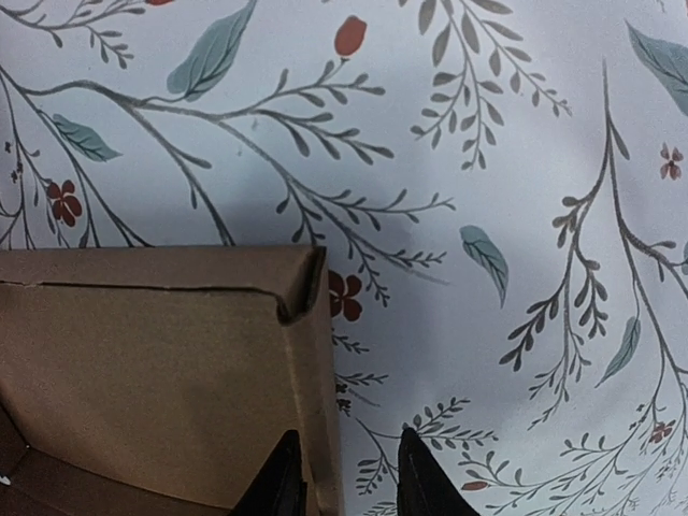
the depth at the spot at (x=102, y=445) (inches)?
5.0 inches
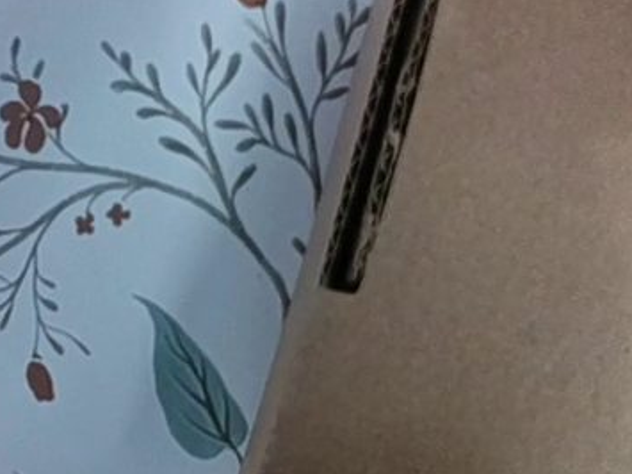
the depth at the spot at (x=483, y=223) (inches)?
2.8 inches
